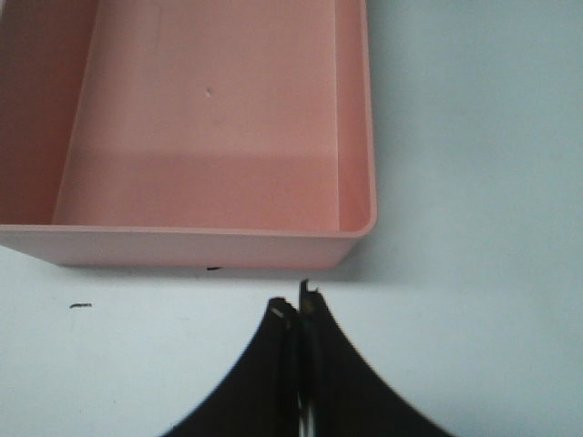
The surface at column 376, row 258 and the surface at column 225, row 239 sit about 5.4 in from each other.
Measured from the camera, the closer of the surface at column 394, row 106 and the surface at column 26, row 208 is the surface at column 26, row 208.
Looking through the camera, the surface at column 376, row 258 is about 13.3 in away.
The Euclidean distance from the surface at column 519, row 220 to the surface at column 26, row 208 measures 14.2 in.
